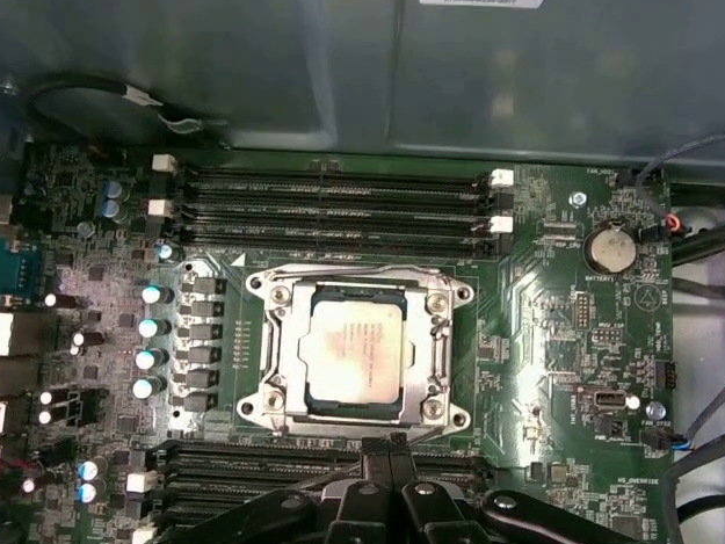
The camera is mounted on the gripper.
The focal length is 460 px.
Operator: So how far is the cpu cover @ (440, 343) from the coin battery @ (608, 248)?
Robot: 8.7 centimetres
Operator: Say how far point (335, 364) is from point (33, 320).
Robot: 13.0 centimetres
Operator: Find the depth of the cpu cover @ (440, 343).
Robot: 20.1 centimetres
